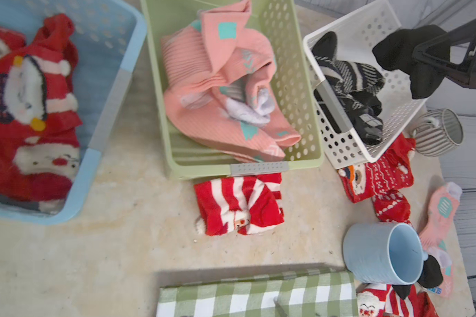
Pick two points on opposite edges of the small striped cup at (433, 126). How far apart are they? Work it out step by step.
Actual size ≈ 9.7 cm
Opposite edges: (427, 112), (445, 153)
Apparent size = √((445 - 427)² + (153 - 112)²) = 45 px
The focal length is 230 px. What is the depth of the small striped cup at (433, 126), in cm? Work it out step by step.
Depth = focal length × actual size / apparent size = 230 × 9.7 / 45 = 49.6 cm
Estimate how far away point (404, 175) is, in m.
0.521
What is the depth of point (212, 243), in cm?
31.6
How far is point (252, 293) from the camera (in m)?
0.310
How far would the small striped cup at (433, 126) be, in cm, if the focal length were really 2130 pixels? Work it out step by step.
Depth = focal length × actual size / apparent size = 2130 × 9.7 / 45 = 459.1 cm
